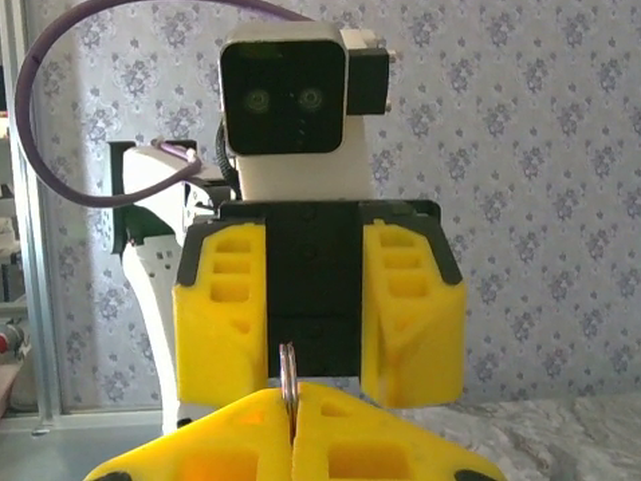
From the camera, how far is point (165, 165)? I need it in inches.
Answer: 17.3 inches.
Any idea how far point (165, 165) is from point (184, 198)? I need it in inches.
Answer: 3.0 inches.
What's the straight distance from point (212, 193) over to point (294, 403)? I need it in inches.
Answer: 10.8 inches.
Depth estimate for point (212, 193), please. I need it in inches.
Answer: 13.5 inches.
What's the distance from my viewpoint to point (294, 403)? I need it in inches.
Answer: 3.3 inches.
